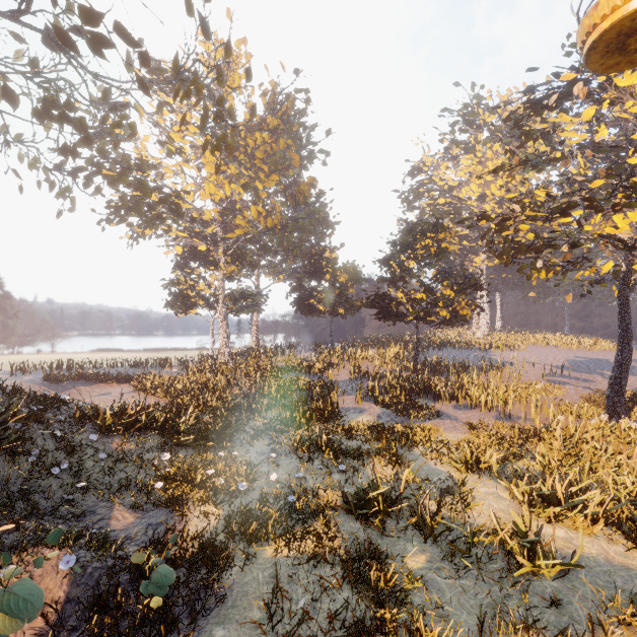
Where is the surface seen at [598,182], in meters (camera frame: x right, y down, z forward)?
(11.58, -5.64, 13.37)

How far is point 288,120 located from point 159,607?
116ft

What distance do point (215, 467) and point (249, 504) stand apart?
2643mm

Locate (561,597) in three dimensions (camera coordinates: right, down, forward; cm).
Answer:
(457, 525, 613)

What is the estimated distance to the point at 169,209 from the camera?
85.3 feet

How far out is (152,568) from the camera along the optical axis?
6626mm

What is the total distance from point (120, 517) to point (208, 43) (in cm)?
4000

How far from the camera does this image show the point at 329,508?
8.98 m

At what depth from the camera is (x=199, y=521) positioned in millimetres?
8474

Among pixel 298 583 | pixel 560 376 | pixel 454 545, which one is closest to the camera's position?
pixel 298 583

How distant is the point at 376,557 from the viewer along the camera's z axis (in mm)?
6863

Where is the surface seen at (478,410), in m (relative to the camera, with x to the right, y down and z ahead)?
(9.02, 5.16, 18.33)

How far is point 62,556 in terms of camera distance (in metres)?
6.63

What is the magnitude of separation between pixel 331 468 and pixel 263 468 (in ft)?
7.78

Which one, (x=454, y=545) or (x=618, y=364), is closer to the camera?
(x=454, y=545)

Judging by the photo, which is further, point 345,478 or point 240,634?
point 345,478

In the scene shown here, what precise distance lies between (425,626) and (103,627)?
546 cm

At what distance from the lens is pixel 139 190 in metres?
23.4

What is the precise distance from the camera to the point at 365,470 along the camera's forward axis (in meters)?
11.4

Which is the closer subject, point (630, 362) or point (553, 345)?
point (630, 362)

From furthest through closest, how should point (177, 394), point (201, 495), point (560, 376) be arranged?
point (560, 376)
point (177, 394)
point (201, 495)

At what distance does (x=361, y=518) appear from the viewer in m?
8.40

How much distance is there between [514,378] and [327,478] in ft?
61.1
